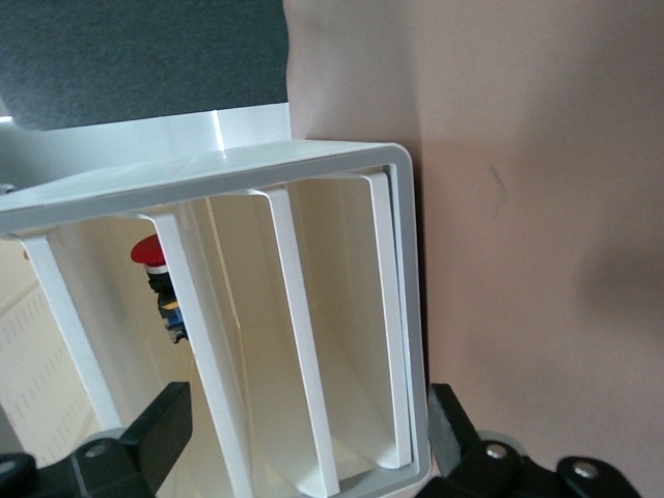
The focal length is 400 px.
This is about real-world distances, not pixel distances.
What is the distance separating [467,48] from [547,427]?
0.598ft

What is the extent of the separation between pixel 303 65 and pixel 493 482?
51.5cm

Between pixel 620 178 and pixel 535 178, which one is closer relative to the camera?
pixel 620 178

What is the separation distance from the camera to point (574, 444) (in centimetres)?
17.0

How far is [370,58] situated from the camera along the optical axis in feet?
0.987

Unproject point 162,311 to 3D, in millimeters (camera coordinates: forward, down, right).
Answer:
(282, 41, -122)

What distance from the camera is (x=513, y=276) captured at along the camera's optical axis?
190 millimetres

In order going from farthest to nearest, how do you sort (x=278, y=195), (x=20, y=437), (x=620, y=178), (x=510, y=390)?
(x=20, y=437)
(x=278, y=195)
(x=510, y=390)
(x=620, y=178)

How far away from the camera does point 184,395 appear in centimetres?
14.3

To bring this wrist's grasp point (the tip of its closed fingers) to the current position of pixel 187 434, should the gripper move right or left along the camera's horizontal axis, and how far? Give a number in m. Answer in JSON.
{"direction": "left", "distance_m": 0.044}

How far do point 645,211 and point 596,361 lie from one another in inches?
2.41

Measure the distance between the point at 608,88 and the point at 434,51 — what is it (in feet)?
0.370

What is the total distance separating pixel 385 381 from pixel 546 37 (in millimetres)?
263

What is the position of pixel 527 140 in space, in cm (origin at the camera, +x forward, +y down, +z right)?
(16.4, -4.6, 7.9)

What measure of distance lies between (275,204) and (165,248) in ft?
0.225

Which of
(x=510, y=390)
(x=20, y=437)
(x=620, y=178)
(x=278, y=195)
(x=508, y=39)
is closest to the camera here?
(x=620, y=178)

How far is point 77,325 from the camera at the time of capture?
0.758ft

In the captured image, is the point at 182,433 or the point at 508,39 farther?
the point at 508,39

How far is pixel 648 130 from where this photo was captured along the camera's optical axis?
0.117m

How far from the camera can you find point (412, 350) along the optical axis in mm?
298

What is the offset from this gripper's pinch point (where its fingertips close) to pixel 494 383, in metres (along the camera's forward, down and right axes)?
(0.058, 0.010, 0.099)

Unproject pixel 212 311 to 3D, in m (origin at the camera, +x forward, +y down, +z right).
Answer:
(0.279, 0.040, -0.085)

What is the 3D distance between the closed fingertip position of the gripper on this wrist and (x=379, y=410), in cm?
22.7

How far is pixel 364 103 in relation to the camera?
33.0cm

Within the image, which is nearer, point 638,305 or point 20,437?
point 638,305

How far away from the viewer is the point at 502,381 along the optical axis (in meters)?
0.214

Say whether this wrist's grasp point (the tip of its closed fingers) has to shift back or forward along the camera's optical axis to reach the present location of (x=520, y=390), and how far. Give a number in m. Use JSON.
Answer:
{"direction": "forward", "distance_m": 0.036}
